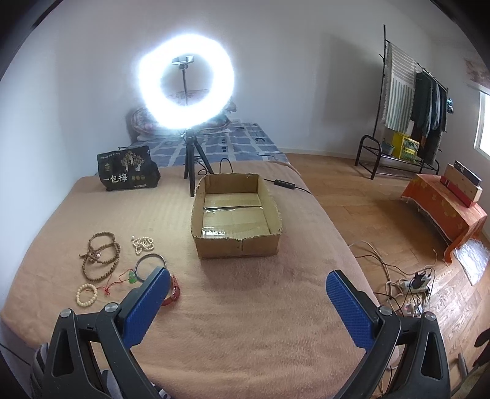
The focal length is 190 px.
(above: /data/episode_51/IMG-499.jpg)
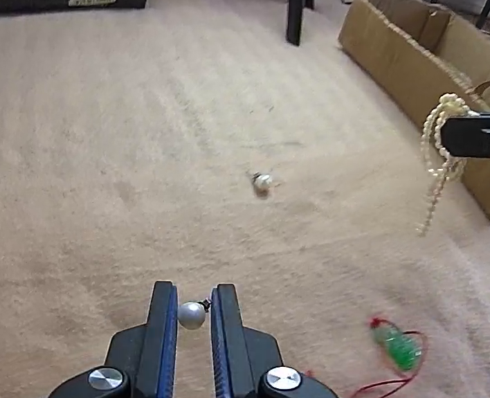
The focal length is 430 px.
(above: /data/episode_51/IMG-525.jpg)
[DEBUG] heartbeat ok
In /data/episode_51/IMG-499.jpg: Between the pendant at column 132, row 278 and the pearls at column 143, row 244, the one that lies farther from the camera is the pearls.
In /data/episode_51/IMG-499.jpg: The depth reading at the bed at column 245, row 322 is 10 in.
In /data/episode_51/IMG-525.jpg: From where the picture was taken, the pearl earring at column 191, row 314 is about 5 in away.
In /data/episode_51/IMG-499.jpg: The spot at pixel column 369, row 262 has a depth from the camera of 30 in.
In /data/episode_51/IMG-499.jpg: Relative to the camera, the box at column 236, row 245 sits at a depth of 13 in.
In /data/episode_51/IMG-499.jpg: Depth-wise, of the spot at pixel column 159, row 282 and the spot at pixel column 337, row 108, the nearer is the spot at pixel column 159, row 282.
